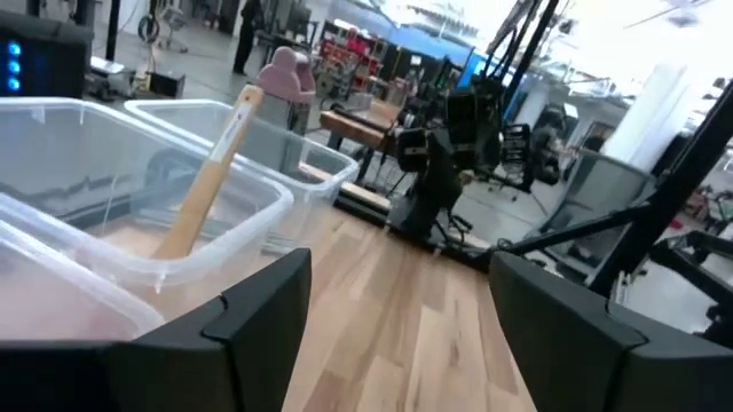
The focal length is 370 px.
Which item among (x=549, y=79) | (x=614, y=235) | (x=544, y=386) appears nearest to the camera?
(x=544, y=386)

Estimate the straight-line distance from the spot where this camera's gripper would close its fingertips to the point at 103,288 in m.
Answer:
0.183

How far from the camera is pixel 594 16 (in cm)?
454.2

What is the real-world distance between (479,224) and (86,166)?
349.3cm

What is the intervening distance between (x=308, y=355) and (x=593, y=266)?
2301mm

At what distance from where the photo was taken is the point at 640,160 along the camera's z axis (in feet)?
14.693

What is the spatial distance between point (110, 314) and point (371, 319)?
321 mm

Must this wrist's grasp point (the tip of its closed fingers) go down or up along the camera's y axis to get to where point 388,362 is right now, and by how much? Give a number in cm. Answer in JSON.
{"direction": "down", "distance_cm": 15.5}

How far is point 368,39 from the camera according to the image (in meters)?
4.856

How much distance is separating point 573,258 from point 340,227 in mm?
2088

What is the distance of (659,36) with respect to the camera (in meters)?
4.389

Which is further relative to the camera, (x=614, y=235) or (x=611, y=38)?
(x=611, y=38)

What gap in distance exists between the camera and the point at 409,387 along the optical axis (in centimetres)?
39.7

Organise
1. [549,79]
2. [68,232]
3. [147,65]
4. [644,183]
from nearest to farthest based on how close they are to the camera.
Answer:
[68,232] < [644,183] < [147,65] < [549,79]

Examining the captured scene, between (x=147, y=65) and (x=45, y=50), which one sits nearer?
(x=45, y=50)

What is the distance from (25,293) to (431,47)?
5136 millimetres

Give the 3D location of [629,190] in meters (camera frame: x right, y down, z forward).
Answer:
(1.521, -0.108, 2.144)

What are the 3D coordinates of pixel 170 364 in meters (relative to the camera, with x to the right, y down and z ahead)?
(-0.024, 0.019, 0.044)

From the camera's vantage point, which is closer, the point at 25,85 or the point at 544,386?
the point at 544,386

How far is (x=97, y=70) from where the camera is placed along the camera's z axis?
343.4 cm

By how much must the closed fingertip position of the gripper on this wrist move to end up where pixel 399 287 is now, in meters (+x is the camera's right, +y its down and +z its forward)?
(0.037, 0.103, 0.465)

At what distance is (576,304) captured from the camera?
0.235 feet

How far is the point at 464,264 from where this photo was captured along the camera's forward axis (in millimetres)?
737

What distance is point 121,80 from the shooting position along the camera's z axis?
3624mm

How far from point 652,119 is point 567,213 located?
9.848 feet

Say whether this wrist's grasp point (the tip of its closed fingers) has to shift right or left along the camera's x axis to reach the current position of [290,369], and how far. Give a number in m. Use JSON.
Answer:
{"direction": "left", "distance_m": 0.029}

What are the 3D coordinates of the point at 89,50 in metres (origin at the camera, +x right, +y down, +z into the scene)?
(-2.213, -1.255, 2.907)
